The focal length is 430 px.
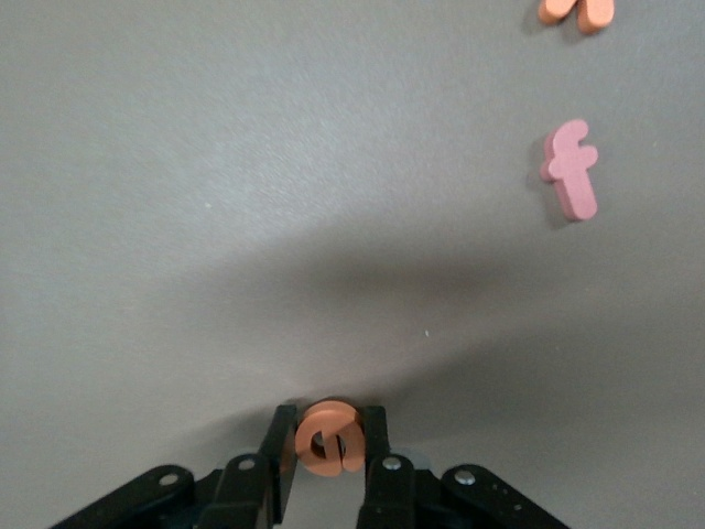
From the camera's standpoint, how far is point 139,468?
0.16m

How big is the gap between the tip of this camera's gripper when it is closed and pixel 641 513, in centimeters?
12.6

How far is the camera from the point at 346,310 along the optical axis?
15.6 cm

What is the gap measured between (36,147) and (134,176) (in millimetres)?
36

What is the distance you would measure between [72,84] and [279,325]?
0.11 metres

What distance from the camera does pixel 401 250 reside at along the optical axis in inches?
6.03

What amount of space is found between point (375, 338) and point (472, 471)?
5.9 cm

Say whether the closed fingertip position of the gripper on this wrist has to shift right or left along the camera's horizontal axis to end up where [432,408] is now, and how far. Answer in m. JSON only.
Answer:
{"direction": "right", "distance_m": 0.039}

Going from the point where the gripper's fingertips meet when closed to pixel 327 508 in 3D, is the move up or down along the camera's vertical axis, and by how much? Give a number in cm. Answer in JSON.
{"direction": "down", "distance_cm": 3.1}

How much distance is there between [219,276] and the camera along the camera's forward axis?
15.4 cm

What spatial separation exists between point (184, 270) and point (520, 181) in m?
0.12

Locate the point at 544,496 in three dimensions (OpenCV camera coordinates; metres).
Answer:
(0.073, 0.088, 0.164)

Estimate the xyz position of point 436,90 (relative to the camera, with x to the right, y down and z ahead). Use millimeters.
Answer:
(28, -61, 146)

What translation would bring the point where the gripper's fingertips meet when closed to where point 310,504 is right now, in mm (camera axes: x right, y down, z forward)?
(-7, 29, 1)

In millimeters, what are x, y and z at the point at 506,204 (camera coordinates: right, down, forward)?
(53, -23, 151)

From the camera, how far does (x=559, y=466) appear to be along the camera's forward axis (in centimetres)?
16.3

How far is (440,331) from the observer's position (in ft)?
0.51

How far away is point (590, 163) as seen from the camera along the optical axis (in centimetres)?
14.3

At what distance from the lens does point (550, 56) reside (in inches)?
5.70

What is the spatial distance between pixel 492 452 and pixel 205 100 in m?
0.17

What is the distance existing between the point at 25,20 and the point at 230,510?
0.17 metres

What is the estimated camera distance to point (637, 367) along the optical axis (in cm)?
15.8
